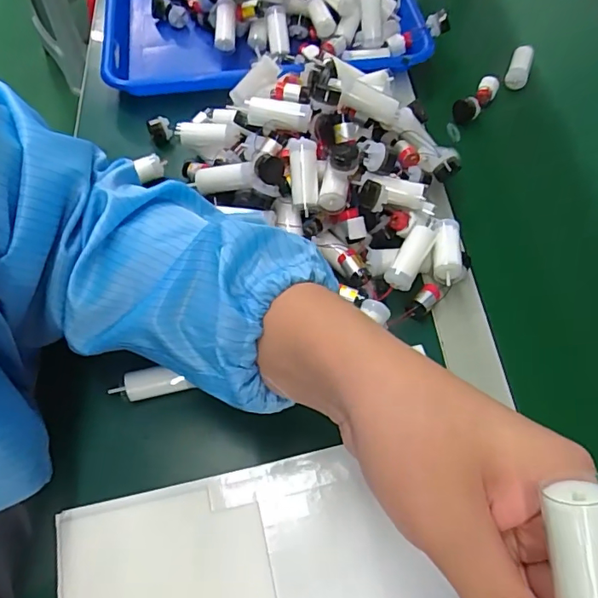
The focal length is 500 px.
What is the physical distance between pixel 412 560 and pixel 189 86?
17.90 inches

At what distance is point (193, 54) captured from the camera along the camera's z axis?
1.785 feet

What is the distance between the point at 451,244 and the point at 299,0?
332 mm

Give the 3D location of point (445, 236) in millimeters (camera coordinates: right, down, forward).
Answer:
(113, -49, 384)

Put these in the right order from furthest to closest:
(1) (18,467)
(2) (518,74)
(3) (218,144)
(2) (518,74), (3) (218,144), (1) (18,467)

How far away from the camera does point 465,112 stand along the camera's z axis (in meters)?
0.500

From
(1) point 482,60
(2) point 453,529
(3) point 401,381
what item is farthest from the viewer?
(1) point 482,60

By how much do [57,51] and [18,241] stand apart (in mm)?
1755

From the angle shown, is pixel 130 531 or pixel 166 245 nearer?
pixel 166 245

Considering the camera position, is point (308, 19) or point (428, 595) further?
point (308, 19)

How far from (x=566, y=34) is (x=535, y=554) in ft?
2.613

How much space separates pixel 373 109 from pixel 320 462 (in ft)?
0.899

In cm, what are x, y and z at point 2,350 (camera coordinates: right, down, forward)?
(-17.0, 3.0, 28.4)

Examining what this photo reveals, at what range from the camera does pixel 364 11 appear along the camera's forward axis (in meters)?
0.515

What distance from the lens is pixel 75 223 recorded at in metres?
0.276

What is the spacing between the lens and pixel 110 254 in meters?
0.283

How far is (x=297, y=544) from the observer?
11.90 inches

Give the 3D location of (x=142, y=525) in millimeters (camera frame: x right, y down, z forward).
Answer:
(-96, 139, 304)

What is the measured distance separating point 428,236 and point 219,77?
268mm

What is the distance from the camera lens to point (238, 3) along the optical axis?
49.4 centimetres

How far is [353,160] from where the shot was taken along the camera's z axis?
358mm

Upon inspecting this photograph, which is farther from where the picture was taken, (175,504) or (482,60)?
(482,60)

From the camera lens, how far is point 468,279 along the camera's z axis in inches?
15.65
